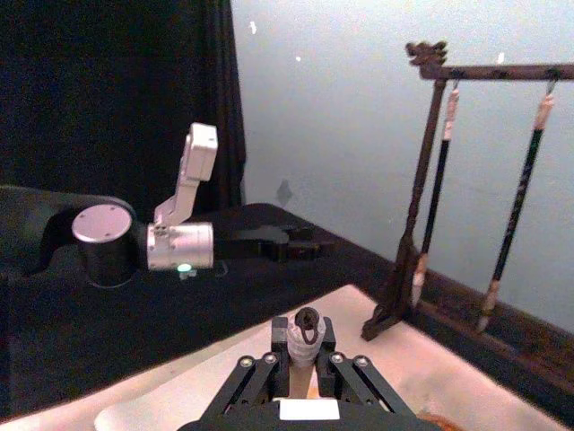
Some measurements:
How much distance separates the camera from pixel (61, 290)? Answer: 57.1 cm
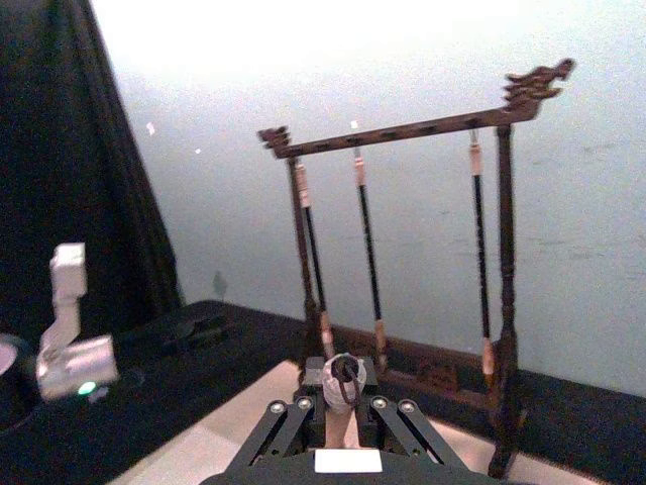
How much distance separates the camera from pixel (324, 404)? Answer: 14.3 cm
